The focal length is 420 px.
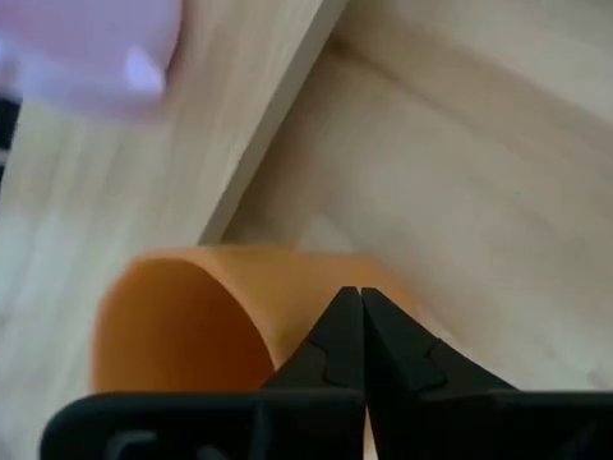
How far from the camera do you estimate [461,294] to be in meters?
0.163

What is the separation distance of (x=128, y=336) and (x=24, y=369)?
0.756 ft

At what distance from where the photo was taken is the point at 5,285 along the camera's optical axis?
1.073ft

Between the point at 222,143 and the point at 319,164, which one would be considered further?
the point at 319,164

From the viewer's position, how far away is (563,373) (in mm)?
141

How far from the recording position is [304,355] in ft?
0.226

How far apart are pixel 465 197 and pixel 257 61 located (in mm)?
99

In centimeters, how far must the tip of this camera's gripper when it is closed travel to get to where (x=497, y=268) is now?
7.4

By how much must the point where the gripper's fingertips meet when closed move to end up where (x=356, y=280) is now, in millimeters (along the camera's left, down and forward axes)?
(-3, -1, 45)

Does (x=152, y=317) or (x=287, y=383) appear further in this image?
(x=152, y=317)

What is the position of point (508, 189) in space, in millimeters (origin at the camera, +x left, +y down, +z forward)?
(-77, -15, 153)

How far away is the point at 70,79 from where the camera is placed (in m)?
0.133

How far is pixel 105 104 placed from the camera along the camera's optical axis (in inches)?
5.74

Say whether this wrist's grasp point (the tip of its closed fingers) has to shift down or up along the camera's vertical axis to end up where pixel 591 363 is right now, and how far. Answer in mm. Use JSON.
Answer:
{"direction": "down", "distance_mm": 26}

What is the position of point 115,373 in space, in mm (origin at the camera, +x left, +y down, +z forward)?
(63, 48, 140)

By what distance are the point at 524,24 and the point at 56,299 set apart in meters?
0.302

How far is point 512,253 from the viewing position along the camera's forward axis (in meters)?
0.152

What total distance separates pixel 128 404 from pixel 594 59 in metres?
0.169

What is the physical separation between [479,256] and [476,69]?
2.90 inches

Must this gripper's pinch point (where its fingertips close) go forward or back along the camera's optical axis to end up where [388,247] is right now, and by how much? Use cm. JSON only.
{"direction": "forward", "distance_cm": 7.4}

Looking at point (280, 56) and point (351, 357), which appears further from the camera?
point (280, 56)

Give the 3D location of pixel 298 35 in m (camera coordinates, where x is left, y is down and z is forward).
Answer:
(0.003, -0.074, 0.157)

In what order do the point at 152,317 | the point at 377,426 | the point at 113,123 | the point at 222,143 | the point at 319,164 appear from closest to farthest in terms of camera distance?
1. the point at 377,426
2. the point at 152,317
3. the point at 222,143
4. the point at 319,164
5. the point at 113,123

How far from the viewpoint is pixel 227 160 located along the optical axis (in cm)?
17.7

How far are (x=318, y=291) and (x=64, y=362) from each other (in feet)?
0.743

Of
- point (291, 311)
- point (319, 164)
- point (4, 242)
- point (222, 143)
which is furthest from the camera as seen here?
point (4, 242)

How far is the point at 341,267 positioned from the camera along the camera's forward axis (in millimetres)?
158
